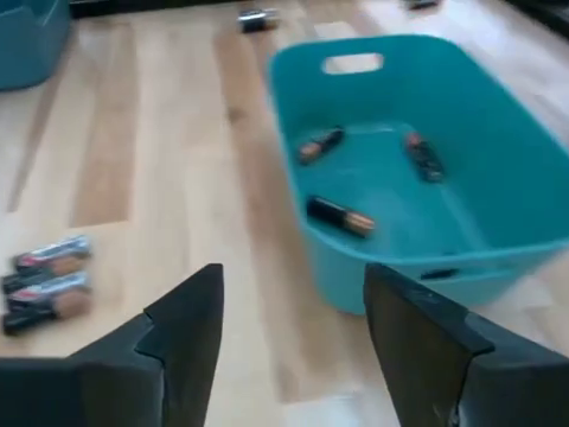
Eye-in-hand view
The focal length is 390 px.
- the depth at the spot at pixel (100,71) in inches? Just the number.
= 16.8
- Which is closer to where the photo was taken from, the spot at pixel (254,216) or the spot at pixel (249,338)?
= spot at pixel (249,338)
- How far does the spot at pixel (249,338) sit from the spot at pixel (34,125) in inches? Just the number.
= 12.1
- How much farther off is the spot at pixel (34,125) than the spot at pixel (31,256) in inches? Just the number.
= 4.6
